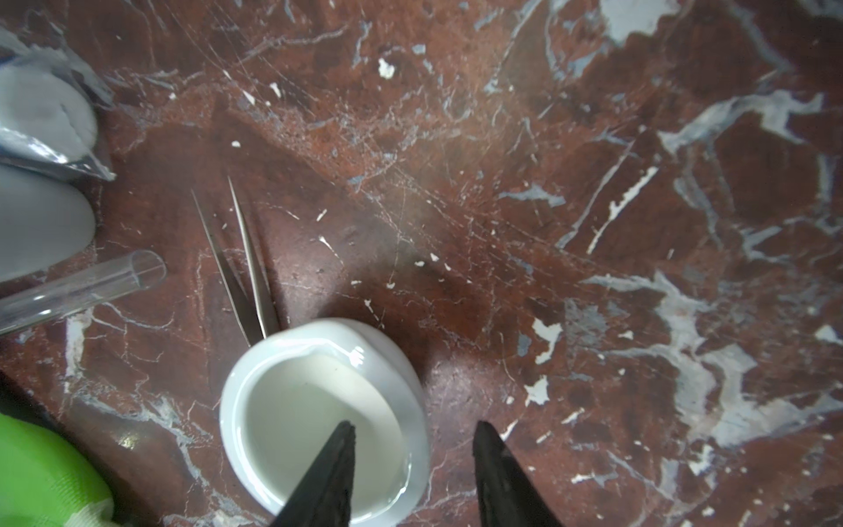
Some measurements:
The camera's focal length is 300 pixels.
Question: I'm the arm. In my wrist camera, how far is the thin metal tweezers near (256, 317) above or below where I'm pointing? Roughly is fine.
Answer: 0.01 meters up.

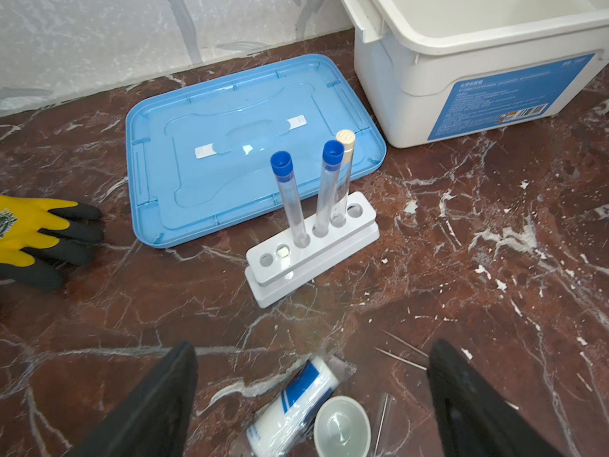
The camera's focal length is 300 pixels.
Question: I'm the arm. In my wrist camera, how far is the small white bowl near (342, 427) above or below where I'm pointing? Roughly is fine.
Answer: 0.19 meters down.

